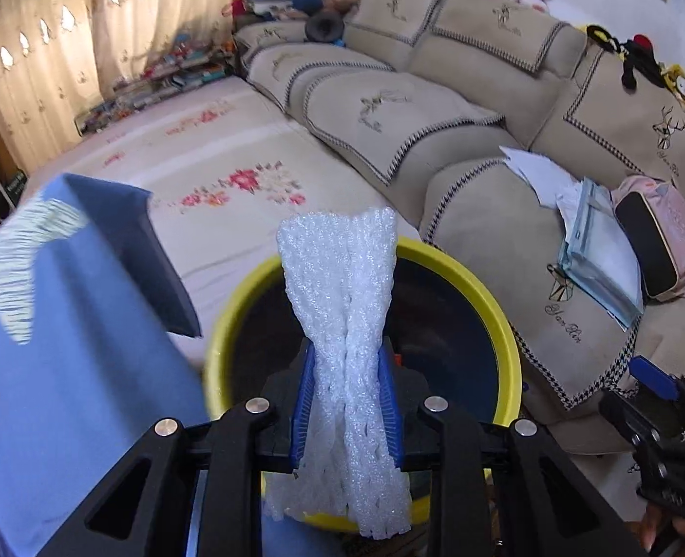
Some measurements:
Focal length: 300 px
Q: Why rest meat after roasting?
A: Resting lets the juices settle so the meat stays moist when it is cut.
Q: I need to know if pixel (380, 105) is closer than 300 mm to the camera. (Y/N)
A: N
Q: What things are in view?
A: A gripper holding white netting over a round yellow-rimmed container, with a beige sofa, a floral-patterned cover, blue fabric, curtains and a pink bag around it.
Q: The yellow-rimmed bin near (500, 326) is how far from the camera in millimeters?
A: 220
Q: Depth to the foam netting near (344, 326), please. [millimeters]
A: 126
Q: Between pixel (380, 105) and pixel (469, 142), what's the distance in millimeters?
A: 310
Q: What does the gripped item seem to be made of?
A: Soft plastic foam
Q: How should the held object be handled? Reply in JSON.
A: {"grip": "gentle", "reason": "it looks soft and easily squashed", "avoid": "pulling hard, which could tear it"}
